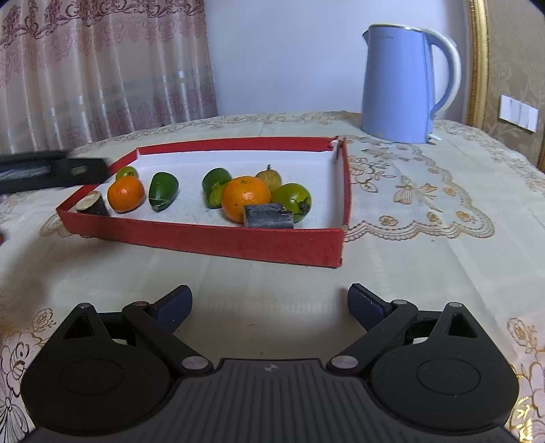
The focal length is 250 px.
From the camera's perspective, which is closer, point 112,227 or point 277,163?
point 112,227

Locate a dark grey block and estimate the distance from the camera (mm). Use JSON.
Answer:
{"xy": [269, 215], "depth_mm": 178}

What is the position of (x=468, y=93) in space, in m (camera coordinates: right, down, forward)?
(0.683, -0.461, 0.587)

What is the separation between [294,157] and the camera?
32.2 cm

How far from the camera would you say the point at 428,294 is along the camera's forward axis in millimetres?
148

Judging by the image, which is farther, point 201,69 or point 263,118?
point 201,69

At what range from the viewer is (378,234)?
0.204 metres

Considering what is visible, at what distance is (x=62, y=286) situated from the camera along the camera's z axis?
0.557 feet

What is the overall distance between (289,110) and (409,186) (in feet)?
3.275

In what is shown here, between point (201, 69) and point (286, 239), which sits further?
point (201, 69)

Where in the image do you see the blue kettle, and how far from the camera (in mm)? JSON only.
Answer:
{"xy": [397, 85], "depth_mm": 362}

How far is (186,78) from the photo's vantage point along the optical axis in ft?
3.619

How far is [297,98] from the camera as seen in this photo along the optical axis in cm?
106.8

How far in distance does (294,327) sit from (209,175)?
0.172 meters

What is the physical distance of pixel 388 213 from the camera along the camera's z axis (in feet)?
0.748

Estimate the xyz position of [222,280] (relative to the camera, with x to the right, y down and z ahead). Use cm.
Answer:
(-3.4, 3.8, 17.6)

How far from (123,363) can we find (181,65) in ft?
4.512

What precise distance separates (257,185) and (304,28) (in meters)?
1.043

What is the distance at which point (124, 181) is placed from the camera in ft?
0.818
